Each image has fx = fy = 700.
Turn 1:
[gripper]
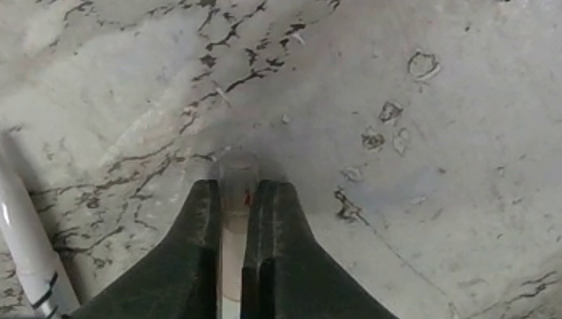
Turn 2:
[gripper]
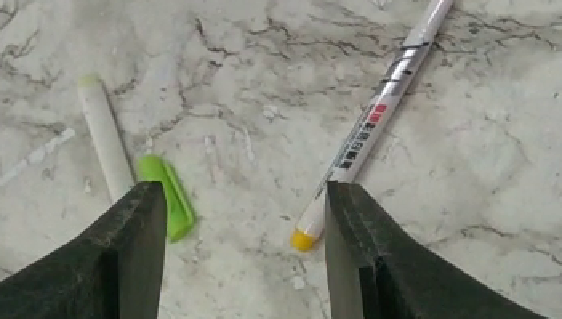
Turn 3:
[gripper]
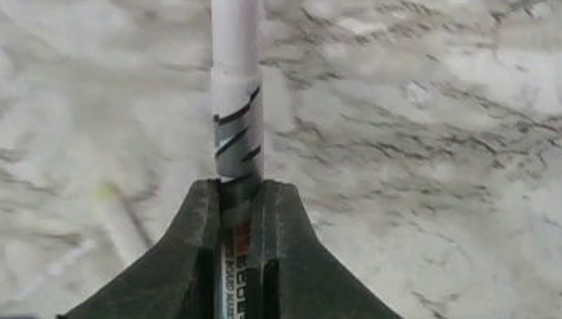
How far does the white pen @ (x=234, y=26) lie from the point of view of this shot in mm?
Somewhere near 123 mm.
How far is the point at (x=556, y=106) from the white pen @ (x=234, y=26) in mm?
Around 175 mm, point to point.
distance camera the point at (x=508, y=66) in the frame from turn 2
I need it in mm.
260 mm from the camera.
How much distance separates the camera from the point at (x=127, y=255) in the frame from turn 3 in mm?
326 mm.
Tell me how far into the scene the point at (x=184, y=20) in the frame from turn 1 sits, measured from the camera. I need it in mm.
134 mm from the camera.
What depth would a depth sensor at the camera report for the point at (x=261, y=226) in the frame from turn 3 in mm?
Close to 115 mm.
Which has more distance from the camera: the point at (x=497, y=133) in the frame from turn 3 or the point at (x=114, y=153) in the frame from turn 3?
My answer is the point at (x=114, y=153) in the frame from turn 3.
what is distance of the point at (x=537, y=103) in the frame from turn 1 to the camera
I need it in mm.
Maybe 137 mm.
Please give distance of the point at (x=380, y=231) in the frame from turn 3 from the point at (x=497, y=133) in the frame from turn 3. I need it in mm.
It comes to 61 mm.
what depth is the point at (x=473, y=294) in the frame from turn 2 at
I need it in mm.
Its depth is about 87 mm.
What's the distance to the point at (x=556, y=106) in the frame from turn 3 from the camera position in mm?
It's about 258 mm away.
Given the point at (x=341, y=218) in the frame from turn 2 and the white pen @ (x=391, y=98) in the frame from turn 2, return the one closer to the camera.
The closer one is the point at (x=341, y=218) in the frame from turn 2.
